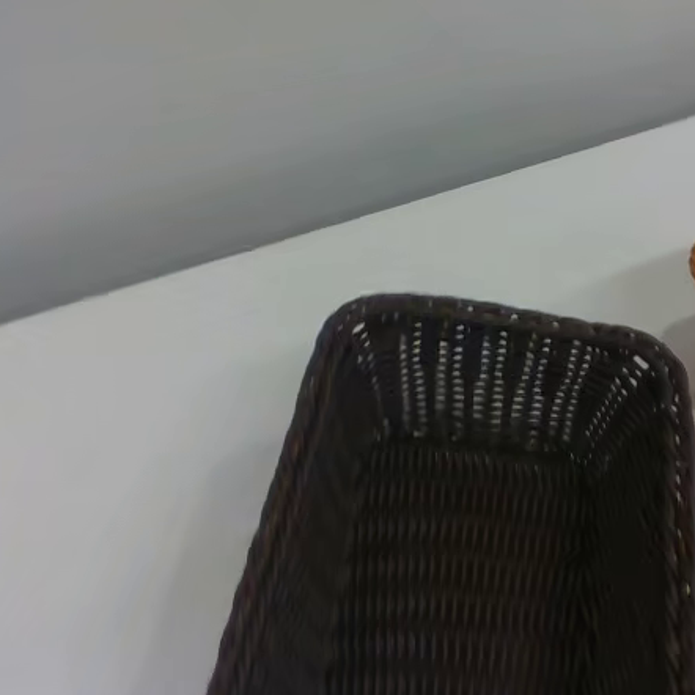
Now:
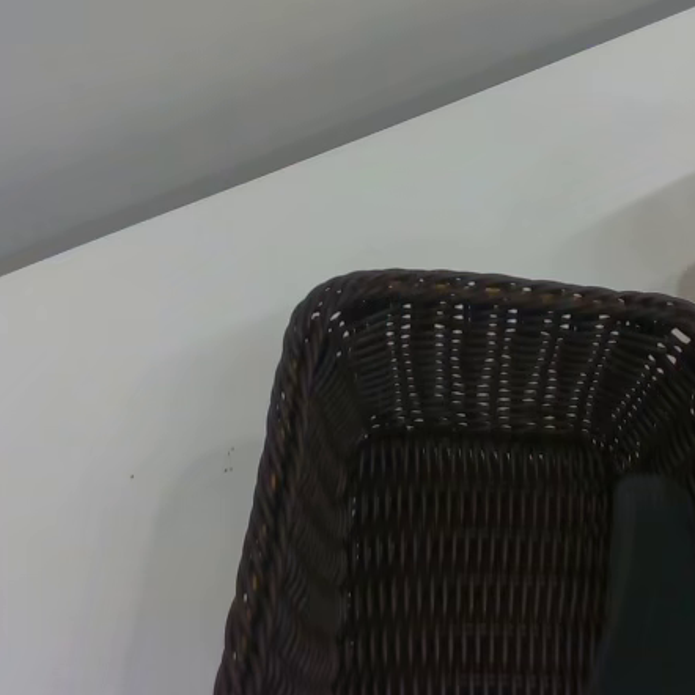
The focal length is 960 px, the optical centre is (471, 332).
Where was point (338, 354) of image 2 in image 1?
[359, 359]
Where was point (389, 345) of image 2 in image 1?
[402, 357]
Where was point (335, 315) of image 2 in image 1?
[359, 326]
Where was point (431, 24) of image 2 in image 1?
[467, 112]
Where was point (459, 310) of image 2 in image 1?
[460, 330]
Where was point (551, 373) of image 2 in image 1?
[535, 391]
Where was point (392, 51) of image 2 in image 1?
[432, 132]
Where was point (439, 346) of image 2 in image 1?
[443, 361]
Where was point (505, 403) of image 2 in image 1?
[497, 416]
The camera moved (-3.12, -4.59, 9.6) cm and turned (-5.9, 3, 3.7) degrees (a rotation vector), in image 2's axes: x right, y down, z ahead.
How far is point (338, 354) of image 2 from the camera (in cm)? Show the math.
In image 1: (359, 359)
Lens distortion: small
Without the rotation = (359, 359) rotated by (5.9, -3, -3.7) degrees = (306, 269)
Parallax in y = 269 - 354 = -85 px
Pixels from centre = 269 - 332 = -63 px
Depth = (focal length * move down - pixels from centre * move ahead) / parallax = (960 * (-4.59) - (-63) * 9.6) / (-85) = (-4406.4 - (-604.8)) / (-85) = -3801.6 / (-85) = 44.7 cm
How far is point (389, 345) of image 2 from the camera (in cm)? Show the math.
In image 1: (402, 357)
Lens distortion: small
Without the rotation = (402, 357) rotated by (5.9, -3, -3.7) degrees = (350, 264)
Parallax in y = 264 - 345 = -81 px
Pixels from centre = 264 - 332 = -68 px
Depth = (focal length * move down - pixels from centre * move ahead) / parallax = (960 * (-4.59) - (-68) * 9.6) / (-81) = (-4406.4 - (-652.8)) / (-81) = -3753.6 / (-81) = 46.3 cm
